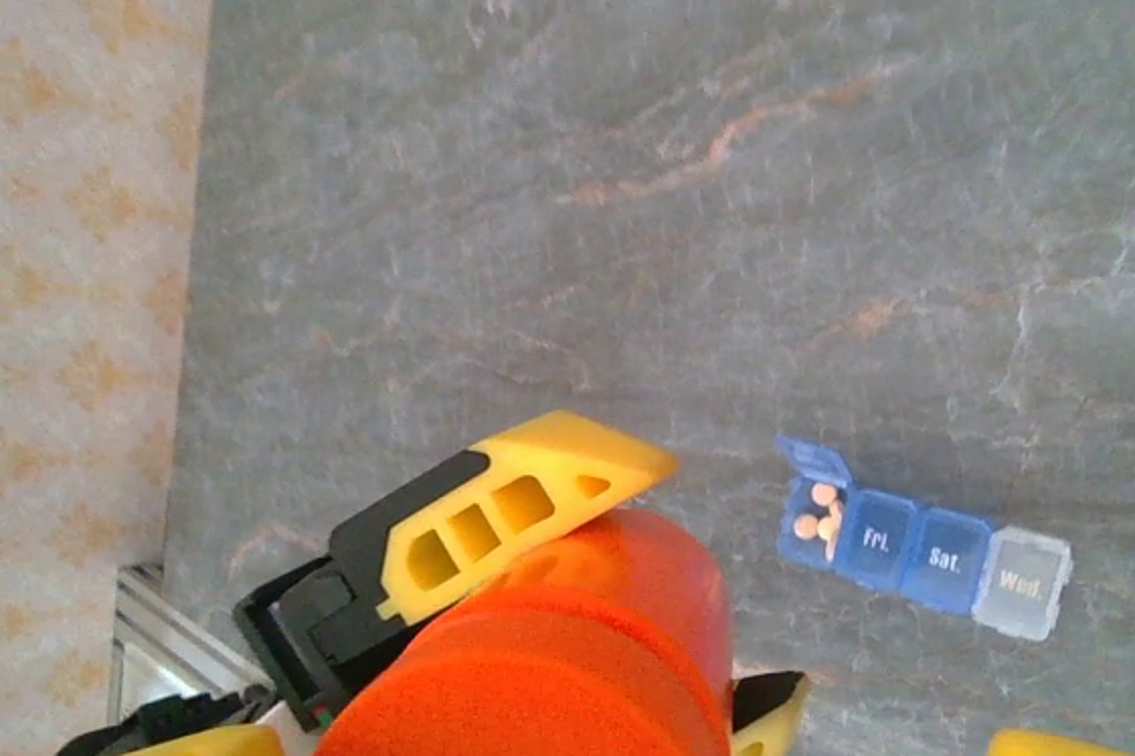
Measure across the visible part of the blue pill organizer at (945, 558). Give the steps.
Physical size ≈ 11.7 cm
Edge pixels: (788, 496), (1059, 592)
Apparent size = √((1059 − 788)² + (592 − 496)²) = 288 px
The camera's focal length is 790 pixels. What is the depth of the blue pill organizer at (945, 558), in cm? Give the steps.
Depth = focal length × physical size ÷ apparent size = 790 × 11.7 ÷ 288 = 32.1 cm
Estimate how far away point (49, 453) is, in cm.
65.1
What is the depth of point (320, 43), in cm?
52.4
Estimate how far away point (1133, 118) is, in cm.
29.1
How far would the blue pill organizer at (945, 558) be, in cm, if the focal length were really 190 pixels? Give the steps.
Depth = focal length × physical size ÷ apparent size = 190 × 11.7 ÷ 288 = 7.7 cm
